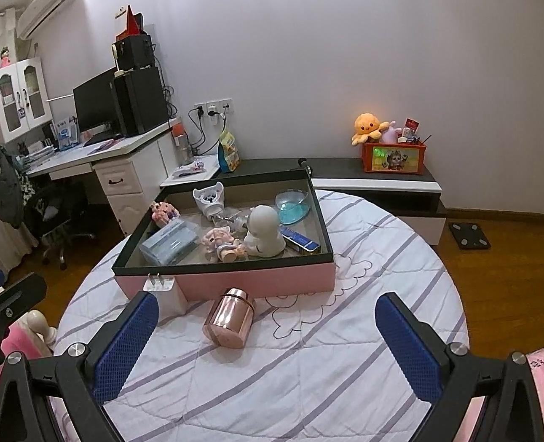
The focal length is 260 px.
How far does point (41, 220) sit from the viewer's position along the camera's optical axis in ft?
4.225

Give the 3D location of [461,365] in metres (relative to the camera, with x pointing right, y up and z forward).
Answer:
(0.058, -0.043, 0.054)

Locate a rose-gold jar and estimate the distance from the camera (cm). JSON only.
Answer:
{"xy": [230, 320], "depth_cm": 23.8}

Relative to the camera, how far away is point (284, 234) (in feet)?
1.214

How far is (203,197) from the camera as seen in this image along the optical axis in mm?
449

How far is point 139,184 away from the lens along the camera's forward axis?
3.857 ft

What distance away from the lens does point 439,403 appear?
0.141 feet

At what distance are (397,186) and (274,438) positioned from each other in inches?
45.73

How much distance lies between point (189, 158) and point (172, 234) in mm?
1259

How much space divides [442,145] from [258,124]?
43.72 inches

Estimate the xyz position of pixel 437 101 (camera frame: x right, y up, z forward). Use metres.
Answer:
(0.926, 0.664, 1.123)

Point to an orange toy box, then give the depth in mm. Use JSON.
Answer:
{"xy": [395, 158], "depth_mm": 1168}

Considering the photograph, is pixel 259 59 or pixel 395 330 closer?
pixel 395 330

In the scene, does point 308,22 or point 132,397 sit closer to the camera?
point 132,397

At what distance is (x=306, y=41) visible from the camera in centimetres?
111.4

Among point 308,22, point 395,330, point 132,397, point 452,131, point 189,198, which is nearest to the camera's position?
point 395,330

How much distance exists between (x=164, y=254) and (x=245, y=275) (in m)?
0.136

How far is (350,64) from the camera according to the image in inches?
44.86

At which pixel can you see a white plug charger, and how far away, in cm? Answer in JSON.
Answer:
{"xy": [169, 296], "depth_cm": 27.1}

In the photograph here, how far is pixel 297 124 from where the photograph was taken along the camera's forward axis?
1.390m
